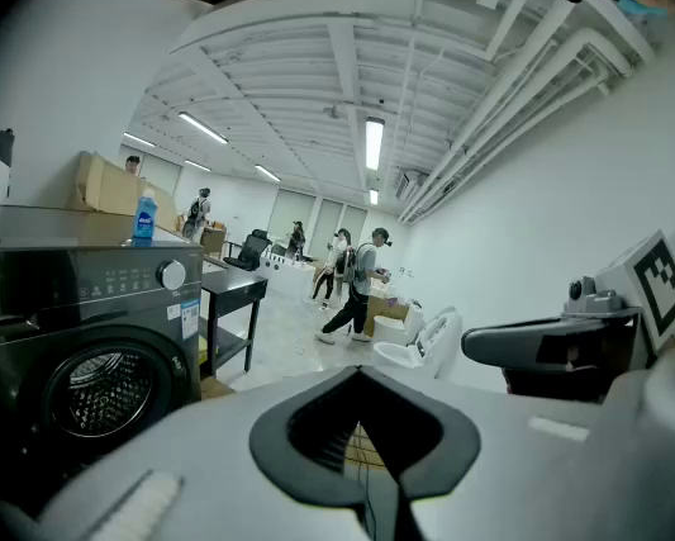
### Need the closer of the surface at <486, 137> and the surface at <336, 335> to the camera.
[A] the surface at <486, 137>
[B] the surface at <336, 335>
A

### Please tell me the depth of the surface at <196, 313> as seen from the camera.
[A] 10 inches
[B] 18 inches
B

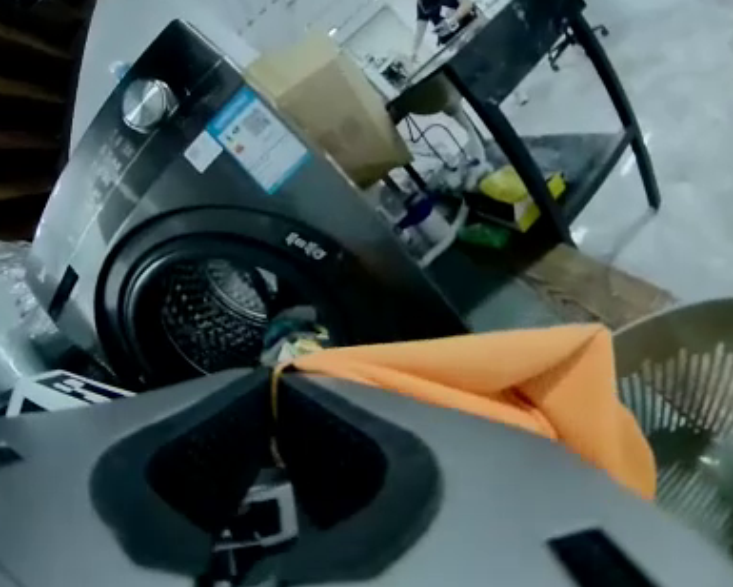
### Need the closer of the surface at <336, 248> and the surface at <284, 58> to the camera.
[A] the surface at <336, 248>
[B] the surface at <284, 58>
A

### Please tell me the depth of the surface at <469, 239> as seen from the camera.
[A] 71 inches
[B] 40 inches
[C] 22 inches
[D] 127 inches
B

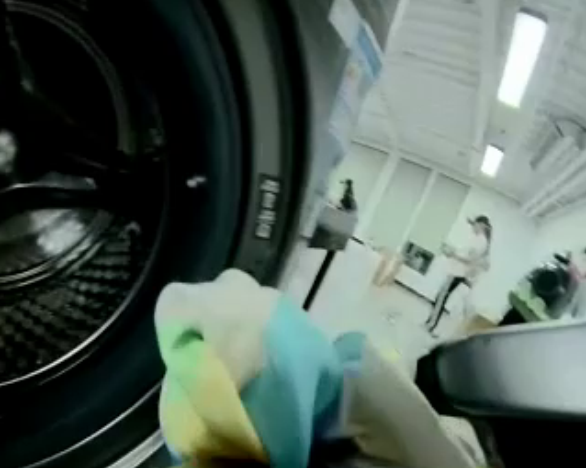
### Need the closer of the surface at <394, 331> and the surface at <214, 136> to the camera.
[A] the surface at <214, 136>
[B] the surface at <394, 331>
A

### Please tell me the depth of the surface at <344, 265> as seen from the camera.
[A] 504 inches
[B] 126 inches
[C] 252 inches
B

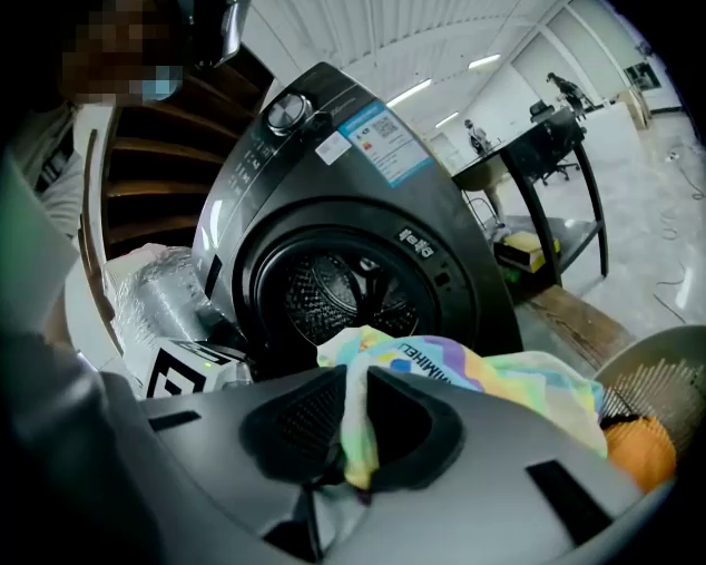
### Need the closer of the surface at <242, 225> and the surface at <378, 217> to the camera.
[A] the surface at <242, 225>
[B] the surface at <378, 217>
B

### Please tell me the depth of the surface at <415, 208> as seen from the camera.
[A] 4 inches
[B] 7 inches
B

